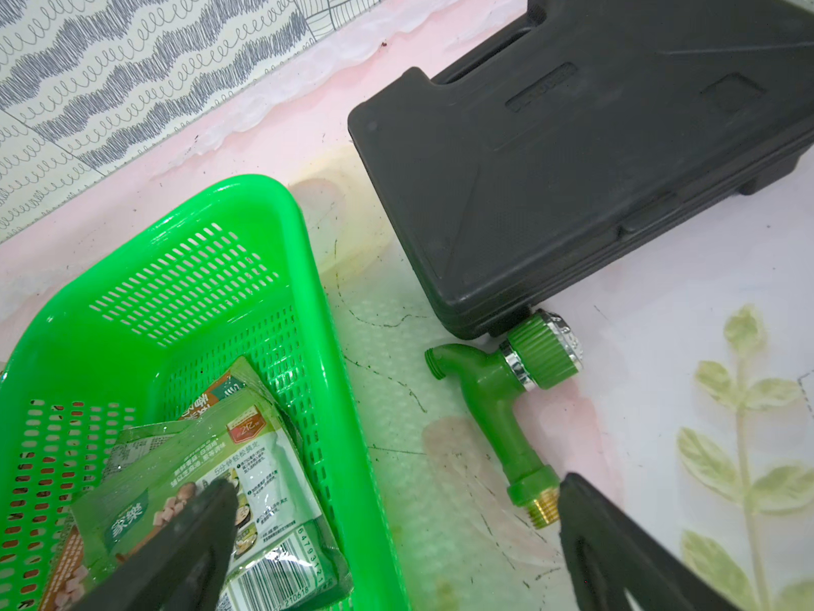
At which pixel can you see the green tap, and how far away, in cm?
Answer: 505,391, 19.6 cm
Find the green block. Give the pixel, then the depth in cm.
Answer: not in view
